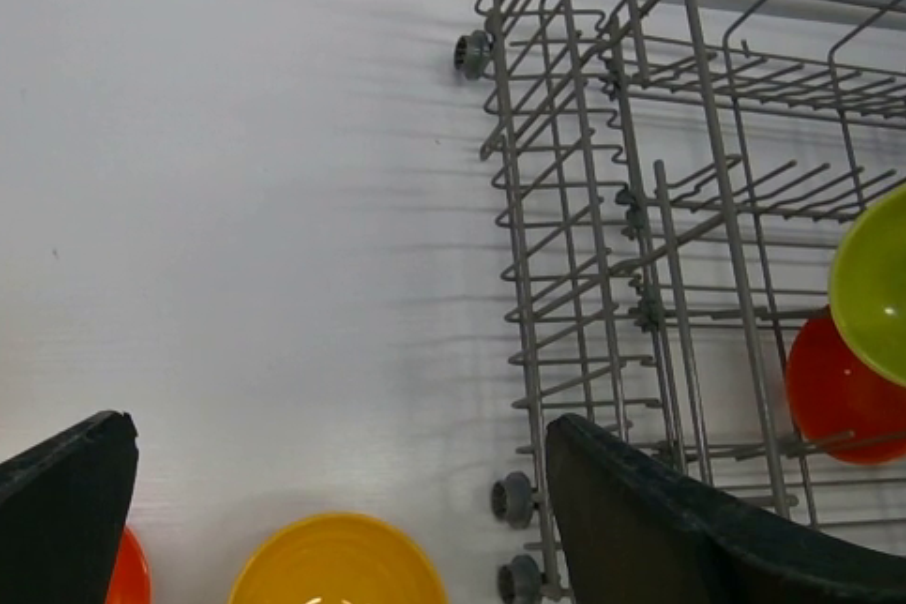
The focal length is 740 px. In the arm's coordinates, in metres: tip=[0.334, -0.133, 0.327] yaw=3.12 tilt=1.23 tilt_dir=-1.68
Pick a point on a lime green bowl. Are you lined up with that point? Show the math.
Lime green bowl: pixel (897, 286)
Going straight down, the gripper lands at: (229, 535)
Gap right in the picture ≈ 0.335 m
Gap up in the picture ≈ 0.123 m
Picture right, in the arm's axes = (cos(yaw), sin(yaw)) = (cos(3.12), sin(3.12)) = (-1.000, 0.022)
Picture up, in the arm's axes = (-sin(yaw), cos(yaw)) = (-0.022, -1.000)
Move = gap right · picture right + gap up · picture up = 0.335 · (-1.000, 0.022) + 0.123 · (-0.022, -1.000) = (-0.338, -0.116) m
Goal = tip + move = (0.334, -0.133) + (-0.338, -0.116) = (-0.004, -0.249) m
Distance to move = √((-0.338)² + (-0.116)²) = 0.357 m
Lined up (within 0.02 m)? 0.357 ≥ 0.02, so no
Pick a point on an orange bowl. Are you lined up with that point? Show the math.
Orange bowl: pixel (130, 591)
Going straight down, the gripper lands at: (229, 535)
Gap right in the picture ≈ -0.051 m
Gap up in the picture ≈ -0.032 m
Picture right, in the arm's axes = (cos(yaw), sin(yaw)) = (cos(3.12), sin(3.12)) = (-1.000, 0.022)
Picture up, in the arm's axes = (-sin(yaw), cos(yaw)) = (-0.022, -1.000)
Move = gap right · picture right + gap up · picture up = -0.051 · (-1.000, 0.022) + (-0.032) · (-0.022, -1.000) = (0.052, 0.031) m
Goal = tip + move = (0.334, -0.133) + (0.052, 0.031) = (0.386, -0.102) m
Distance to move = √(0.052² + 0.031²) = 0.061 m
Lined up (within 0.02 m)? 0.061 ≥ 0.02, so no
